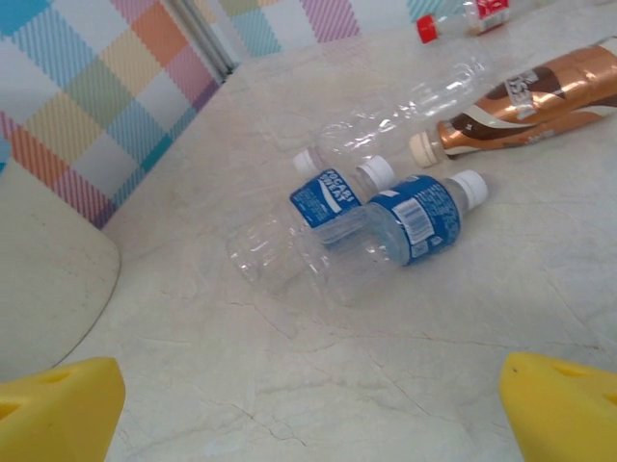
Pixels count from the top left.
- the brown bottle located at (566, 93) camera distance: 27.7 centimeters.
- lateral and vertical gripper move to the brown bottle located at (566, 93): 19.1 centimeters right, 4.2 centimeters up.
